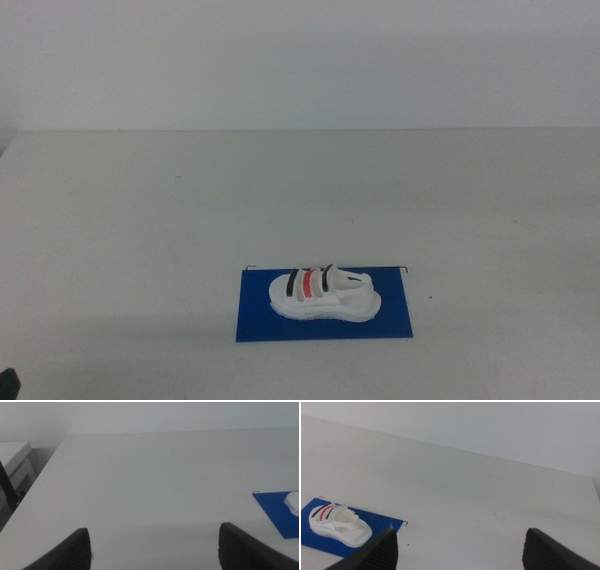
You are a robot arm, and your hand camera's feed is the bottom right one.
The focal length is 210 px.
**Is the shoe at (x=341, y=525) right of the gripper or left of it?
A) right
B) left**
B

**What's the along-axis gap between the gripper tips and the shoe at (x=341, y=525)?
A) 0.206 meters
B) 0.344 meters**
A

